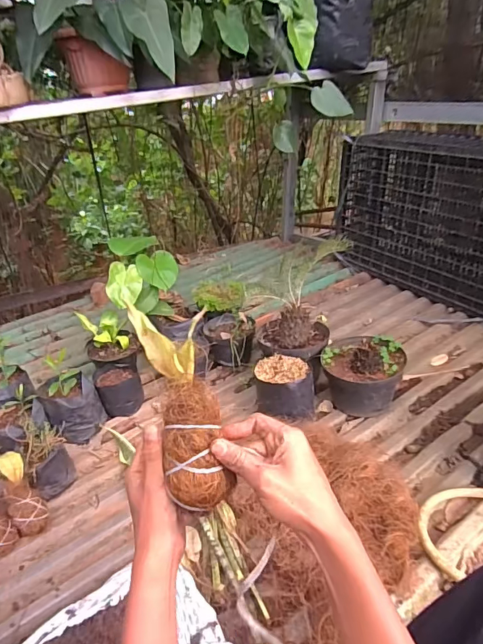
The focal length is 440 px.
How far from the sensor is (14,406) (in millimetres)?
1099

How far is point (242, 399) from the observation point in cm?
129.0

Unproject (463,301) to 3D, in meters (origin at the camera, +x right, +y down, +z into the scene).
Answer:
(0.788, -0.067, 1.613)

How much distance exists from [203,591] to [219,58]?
59.05 inches

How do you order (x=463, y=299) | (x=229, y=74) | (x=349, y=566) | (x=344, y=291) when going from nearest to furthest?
1. (x=349, y=566)
2. (x=229, y=74)
3. (x=463, y=299)
4. (x=344, y=291)

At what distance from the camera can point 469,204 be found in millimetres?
1551

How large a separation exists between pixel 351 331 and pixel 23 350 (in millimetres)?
1218

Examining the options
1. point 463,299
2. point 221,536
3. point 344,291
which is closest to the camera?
point 221,536

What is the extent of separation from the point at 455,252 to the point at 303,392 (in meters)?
0.899

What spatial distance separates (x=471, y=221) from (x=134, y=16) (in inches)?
47.25

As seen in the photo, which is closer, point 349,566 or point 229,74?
point 349,566

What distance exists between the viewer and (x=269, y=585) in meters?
0.759

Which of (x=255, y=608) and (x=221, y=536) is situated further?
(x=221, y=536)

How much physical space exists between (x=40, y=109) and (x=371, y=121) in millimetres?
1365

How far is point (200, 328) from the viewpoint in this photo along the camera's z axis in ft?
4.745

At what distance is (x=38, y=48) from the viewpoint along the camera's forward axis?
3.522 feet

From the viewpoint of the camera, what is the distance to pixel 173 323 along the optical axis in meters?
1.479

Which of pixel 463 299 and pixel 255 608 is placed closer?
pixel 255 608

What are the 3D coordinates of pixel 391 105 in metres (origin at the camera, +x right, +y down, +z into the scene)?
(0.613, -0.888, 1.909)

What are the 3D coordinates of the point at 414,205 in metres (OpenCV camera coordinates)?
(0.656, -0.437, 1.743)

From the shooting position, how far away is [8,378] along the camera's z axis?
1176 mm

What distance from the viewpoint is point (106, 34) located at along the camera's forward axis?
1133 millimetres

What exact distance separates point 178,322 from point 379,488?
33.30 inches
